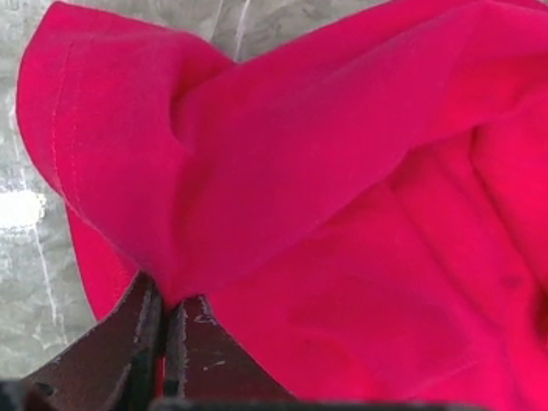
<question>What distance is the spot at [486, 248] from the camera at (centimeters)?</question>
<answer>Depth: 29.5 centimeters.</answer>
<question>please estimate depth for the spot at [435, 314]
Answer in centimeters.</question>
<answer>Around 28.8 centimeters.</answer>
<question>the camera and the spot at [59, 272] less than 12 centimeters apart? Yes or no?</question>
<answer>No</answer>
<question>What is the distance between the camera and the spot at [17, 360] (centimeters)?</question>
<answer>That's 25.7 centimeters.</answer>
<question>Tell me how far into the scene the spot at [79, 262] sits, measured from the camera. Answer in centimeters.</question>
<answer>The depth is 24.8 centimeters.</answer>
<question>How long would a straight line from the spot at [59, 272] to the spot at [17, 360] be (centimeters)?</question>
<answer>Best guess: 4.6 centimeters.</answer>
